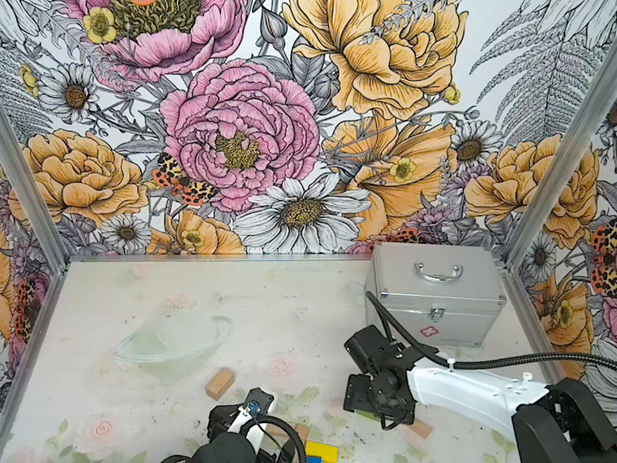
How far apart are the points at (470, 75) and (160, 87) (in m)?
0.605
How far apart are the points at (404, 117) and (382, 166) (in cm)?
12.1
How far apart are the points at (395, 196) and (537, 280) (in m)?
0.419
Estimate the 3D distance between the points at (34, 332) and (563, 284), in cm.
124.6
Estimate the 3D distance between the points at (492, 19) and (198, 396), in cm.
89.8
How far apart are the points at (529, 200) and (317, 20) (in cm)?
67.1
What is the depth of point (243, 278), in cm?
120.9
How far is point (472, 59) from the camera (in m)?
0.904
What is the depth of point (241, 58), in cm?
89.8
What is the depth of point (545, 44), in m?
0.877
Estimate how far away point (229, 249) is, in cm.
126.2
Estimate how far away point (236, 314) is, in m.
1.125
